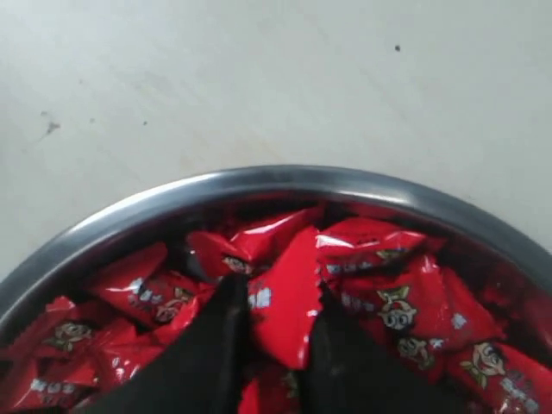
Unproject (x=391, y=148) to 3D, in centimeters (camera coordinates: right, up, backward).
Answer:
(4.1, 1.4, -14.9)

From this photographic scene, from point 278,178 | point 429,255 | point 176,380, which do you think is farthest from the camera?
point 429,255

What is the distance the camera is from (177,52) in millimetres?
145

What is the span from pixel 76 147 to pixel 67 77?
24 millimetres

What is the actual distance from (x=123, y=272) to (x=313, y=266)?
0.232 ft

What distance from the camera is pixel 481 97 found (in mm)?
146

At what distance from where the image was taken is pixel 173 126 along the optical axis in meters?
0.149

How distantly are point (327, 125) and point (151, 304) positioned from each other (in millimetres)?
84

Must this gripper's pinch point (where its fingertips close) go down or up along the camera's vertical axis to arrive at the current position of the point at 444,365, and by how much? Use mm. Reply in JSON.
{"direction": "down", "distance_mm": 29}

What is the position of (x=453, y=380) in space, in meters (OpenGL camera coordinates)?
(0.062, -0.067, -0.149)

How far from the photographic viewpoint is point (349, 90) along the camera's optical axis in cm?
14.6

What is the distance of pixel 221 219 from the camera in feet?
0.438

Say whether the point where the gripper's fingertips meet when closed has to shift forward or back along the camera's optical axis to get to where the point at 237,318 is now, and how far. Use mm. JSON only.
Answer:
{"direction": "back", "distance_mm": 30}

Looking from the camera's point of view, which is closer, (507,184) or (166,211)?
(166,211)

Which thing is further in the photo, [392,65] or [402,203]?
[392,65]

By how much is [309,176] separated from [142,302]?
0.069 meters

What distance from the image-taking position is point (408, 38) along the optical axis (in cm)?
14.3

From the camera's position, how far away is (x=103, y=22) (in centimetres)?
14.4

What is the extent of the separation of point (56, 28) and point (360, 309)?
13.7 cm

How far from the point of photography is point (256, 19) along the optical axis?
143 millimetres

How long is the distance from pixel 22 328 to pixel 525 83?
17.7cm

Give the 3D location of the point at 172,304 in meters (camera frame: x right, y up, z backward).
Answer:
(-0.034, -0.039, -0.143)

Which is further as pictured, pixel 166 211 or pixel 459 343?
pixel 459 343

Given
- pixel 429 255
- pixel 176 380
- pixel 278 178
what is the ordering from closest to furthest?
pixel 176 380 < pixel 278 178 < pixel 429 255

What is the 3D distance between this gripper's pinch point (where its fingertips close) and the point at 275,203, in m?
0.027

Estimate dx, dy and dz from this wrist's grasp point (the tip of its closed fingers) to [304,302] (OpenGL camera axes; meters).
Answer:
(0.007, 0.007, 0.026)

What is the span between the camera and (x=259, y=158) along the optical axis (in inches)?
5.90
